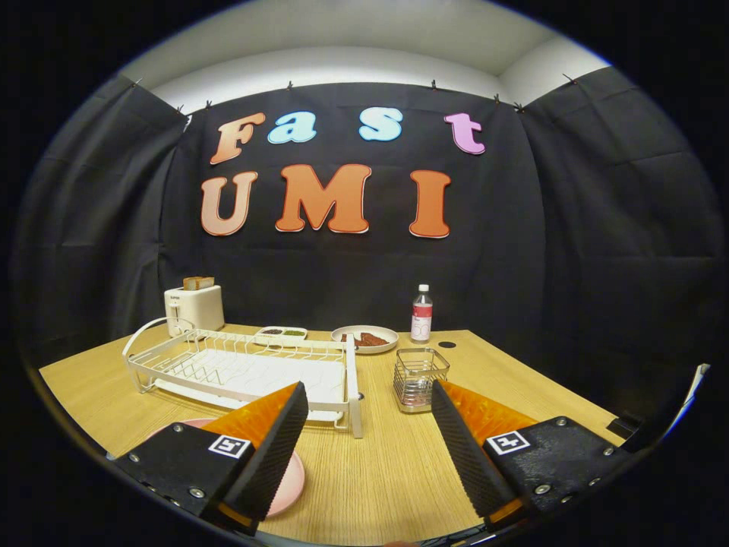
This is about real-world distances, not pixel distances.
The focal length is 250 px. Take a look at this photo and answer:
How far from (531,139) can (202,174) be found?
1.535 m

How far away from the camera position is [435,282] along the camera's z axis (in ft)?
2.884

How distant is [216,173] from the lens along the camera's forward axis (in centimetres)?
88.2

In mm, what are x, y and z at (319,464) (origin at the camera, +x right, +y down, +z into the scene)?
(-52, 245, 194)

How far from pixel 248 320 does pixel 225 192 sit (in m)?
0.619

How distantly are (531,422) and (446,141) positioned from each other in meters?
1.098

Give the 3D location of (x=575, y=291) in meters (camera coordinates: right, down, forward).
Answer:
(0.786, 0.064, 0.673)

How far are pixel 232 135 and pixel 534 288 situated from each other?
1523mm

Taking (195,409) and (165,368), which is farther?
(165,368)

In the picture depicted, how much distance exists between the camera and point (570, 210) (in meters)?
0.687

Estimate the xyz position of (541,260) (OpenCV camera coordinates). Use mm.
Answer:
(701, -66, 804)

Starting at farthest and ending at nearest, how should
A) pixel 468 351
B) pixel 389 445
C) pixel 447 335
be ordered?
pixel 447 335 → pixel 468 351 → pixel 389 445

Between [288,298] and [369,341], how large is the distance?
1.261 ft

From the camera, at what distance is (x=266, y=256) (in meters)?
0.889

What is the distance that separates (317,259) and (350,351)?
1.978ft

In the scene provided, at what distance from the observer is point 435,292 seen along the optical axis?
0.880m

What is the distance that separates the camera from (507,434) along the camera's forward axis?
62 millimetres

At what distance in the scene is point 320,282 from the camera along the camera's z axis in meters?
0.887

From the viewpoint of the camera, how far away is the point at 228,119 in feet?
2.856

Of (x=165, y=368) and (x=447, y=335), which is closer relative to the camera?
(x=165, y=368)

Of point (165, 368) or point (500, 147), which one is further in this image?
point (500, 147)

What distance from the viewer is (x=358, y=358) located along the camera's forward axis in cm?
57.3

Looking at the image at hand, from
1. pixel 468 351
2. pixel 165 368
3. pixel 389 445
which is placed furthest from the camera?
pixel 468 351
